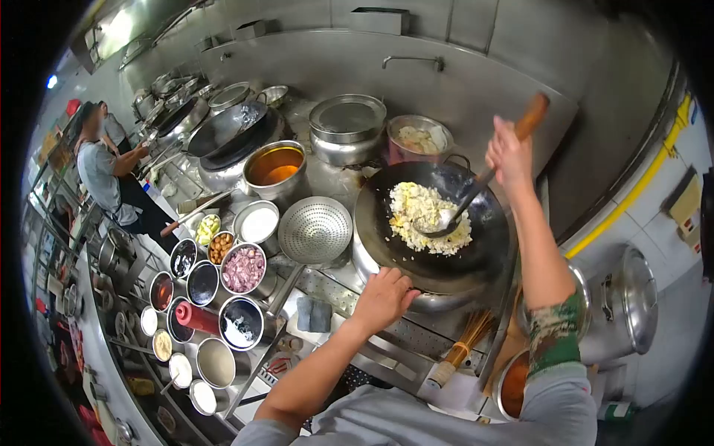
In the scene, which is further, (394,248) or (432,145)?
(432,145)

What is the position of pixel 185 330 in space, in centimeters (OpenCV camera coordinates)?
(-60.5, 34.3, 50.0)

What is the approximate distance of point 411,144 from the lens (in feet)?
3.220

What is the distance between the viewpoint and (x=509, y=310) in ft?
1.973

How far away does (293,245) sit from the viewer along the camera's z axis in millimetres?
721

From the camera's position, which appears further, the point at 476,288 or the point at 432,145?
the point at 432,145

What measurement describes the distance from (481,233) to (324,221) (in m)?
0.502

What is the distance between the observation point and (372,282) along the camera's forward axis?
43.4cm

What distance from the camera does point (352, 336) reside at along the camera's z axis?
0.353 metres

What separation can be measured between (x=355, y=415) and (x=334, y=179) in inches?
33.25

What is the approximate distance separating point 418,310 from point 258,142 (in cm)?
92.1

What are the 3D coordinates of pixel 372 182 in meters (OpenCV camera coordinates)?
(0.004, -0.133, 0.695)

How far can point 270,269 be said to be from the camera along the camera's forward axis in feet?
2.208

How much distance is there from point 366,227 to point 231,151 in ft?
2.366

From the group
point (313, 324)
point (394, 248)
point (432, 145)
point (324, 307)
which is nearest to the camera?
point (313, 324)

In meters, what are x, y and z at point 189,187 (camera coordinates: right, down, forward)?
(-0.992, -0.206, 0.947)

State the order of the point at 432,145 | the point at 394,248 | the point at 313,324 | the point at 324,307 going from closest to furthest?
the point at 313,324, the point at 324,307, the point at 394,248, the point at 432,145

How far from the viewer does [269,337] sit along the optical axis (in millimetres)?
586

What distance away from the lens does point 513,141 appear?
0.895ft

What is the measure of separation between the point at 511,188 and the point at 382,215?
0.417 m

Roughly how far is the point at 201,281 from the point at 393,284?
61.7 centimetres

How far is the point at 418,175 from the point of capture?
0.741 meters
